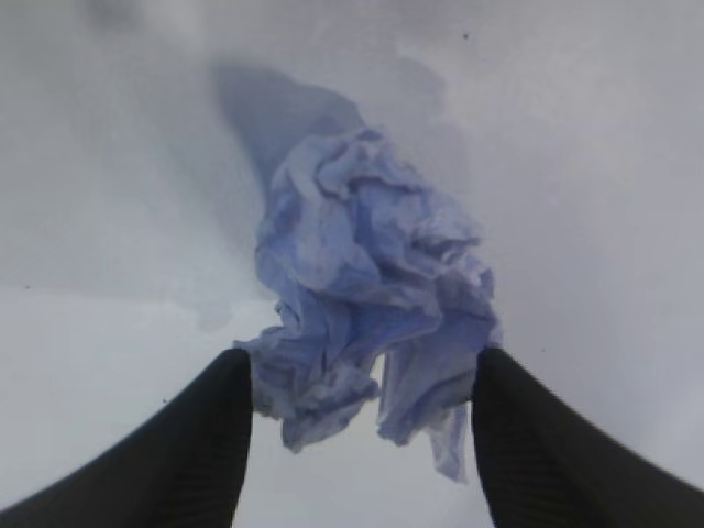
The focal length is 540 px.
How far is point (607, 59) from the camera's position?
131 mm

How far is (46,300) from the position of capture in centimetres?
14.8

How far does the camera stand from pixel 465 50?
0.126 meters

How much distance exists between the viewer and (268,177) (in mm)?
137

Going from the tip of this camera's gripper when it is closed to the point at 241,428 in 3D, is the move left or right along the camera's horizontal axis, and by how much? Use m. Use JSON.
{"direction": "left", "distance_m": 0.025}

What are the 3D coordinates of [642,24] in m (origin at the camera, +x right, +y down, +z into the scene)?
(0.068, -0.052, 0.128)

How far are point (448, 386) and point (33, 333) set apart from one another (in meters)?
0.115

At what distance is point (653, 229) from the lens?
0.520 ft

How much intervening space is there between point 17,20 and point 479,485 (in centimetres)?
20.9

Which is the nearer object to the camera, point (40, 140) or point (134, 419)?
point (40, 140)

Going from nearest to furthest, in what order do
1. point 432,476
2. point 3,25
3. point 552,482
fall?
point 552,482 → point 3,25 → point 432,476

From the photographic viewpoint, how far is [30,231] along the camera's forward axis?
137 millimetres

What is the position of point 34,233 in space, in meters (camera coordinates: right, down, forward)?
(-0.080, -0.003, 0.138)

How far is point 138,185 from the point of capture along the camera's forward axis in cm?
13.4

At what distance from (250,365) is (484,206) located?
76mm

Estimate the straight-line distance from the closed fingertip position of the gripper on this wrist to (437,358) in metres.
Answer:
0.018

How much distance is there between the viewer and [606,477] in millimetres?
70

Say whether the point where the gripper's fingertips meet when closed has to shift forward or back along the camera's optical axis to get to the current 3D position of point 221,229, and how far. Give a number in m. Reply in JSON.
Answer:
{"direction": "forward", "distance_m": 0.022}

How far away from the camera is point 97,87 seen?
4.79 inches

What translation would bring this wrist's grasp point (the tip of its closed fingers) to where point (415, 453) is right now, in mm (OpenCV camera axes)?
(20, 44, 78)

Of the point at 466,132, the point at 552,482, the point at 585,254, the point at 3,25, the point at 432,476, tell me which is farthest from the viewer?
the point at 432,476

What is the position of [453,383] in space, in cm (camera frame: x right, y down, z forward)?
(2.3, 3.1, 12.3)

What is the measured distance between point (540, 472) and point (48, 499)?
0.068 m

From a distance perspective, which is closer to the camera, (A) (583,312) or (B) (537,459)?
(B) (537,459)

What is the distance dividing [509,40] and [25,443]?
0.186 meters

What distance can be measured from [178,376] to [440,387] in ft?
0.282

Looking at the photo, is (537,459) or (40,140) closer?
(537,459)
